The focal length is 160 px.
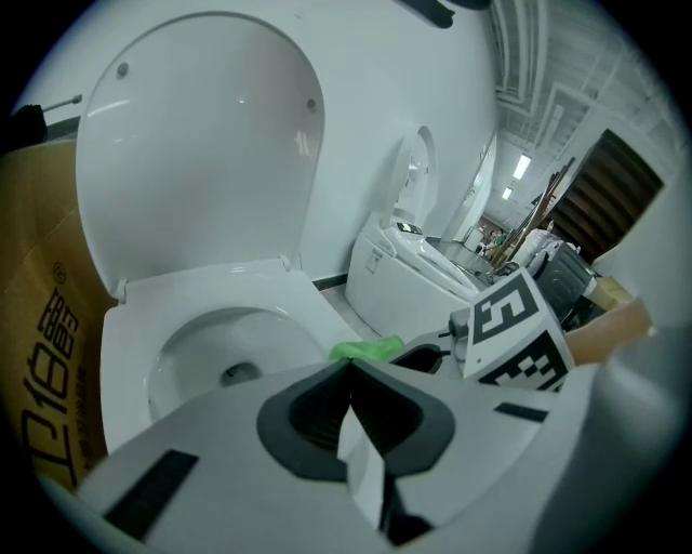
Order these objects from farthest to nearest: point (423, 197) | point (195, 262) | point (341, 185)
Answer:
point (423, 197) → point (341, 185) → point (195, 262)

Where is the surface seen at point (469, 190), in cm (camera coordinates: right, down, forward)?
(179.5, -127.0, 188.2)

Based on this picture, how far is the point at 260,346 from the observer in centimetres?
32.0

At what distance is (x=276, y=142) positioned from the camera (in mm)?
193

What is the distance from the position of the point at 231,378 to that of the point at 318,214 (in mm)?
630

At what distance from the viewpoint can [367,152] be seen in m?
0.566

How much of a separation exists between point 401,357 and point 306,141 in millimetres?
351

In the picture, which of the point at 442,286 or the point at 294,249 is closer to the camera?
the point at 294,249

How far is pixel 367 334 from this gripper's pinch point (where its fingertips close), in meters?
0.810

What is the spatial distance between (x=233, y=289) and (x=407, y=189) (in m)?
0.835

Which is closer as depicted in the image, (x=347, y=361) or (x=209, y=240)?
(x=347, y=361)

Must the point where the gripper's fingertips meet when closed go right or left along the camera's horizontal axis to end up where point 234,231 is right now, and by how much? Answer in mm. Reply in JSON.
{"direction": "left", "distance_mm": 190}

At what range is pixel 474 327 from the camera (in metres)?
0.110

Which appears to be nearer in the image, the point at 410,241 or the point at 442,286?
the point at 442,286

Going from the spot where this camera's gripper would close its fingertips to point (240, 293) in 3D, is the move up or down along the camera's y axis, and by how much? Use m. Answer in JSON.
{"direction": "up", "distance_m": 0.028}

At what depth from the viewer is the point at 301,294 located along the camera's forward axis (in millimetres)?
289

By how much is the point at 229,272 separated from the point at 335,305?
73.6 cm

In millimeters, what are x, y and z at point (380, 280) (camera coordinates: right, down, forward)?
(156, 13, 750)

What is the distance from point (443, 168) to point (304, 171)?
4.501 feet

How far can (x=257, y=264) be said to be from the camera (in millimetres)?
284

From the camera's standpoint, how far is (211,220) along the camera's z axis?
0.639 ft

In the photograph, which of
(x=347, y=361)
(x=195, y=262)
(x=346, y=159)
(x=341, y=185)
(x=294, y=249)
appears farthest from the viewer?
(x=341, y=185)

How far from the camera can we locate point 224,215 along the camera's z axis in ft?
0.674

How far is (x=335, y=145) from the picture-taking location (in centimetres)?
47.4

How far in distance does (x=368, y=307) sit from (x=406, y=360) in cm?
68.4

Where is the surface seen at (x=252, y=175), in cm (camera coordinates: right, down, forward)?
(-14.1, -15.3, 20.1)

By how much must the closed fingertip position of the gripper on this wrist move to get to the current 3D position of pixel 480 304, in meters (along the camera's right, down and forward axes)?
(0.111, -0.030, 0.011)
